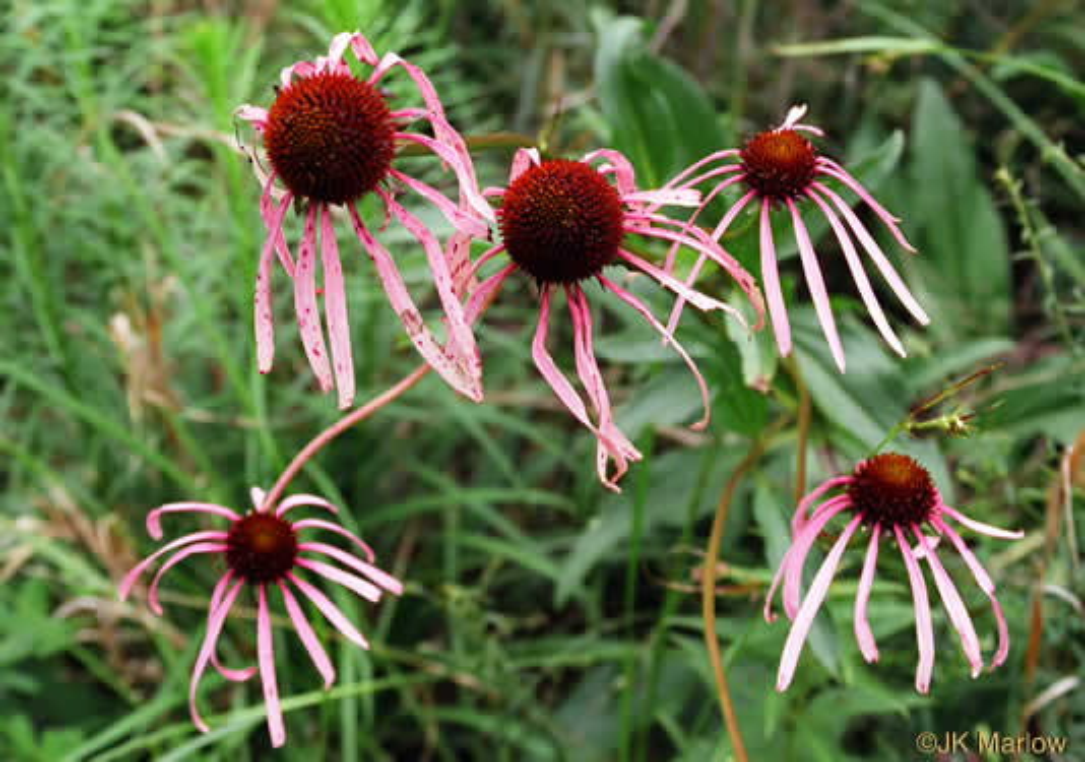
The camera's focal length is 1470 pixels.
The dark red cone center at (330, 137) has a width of 3 cm.
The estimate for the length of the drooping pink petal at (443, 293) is 5 cm.
